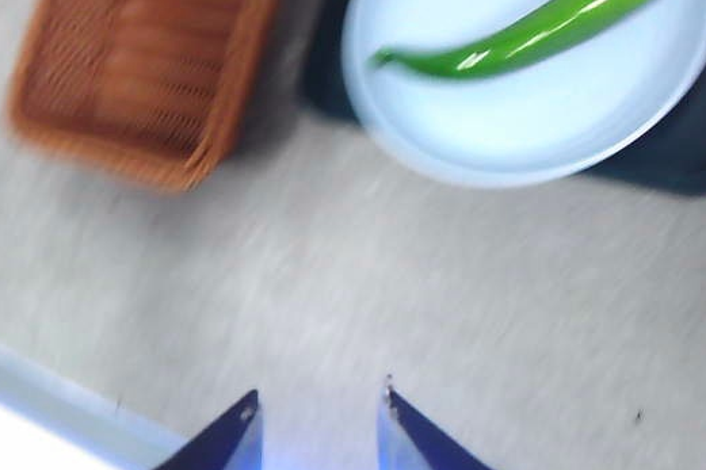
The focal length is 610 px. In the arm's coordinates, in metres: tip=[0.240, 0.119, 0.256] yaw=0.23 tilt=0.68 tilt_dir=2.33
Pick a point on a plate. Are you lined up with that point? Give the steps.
Plate: pixel (473, 119)
Where the gripper would land if lowered vertically: (477, 411)
Error right in the image ≈ 0.008 m
Error up in the image ≈ 0.175 m
Image right, in the arm's axes = (cos(yaw), sin(yaw)) = (cos(0.23), sin(0.23)) = (0.974, 0.228)
Image up, in the arm's axes = (-sin(yaw), cos(yaw)) = (-0.228, 0.974)
Move = error right × image right + error up × image up = 0.008 × (0.974, 0.228) + 0.175 × (-0.228, 0.974) = (-0.032, 0.172) m
Target = tip + move = (0.240, 0.119) + (-0.032, 0.172) = (0.208, 0.291) m
Length of the move = √((-0.032)² + 0.172²) = 0.175 m
Lined up (within 0.02 m)? 0.175 ≥ 0.02, so no
